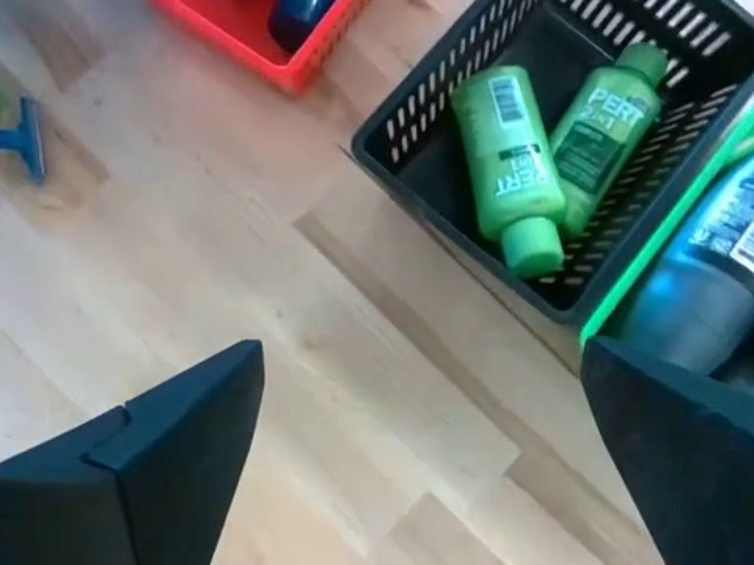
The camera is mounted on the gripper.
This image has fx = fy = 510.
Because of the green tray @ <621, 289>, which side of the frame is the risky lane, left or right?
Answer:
right
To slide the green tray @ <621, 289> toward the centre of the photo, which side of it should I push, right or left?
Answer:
right
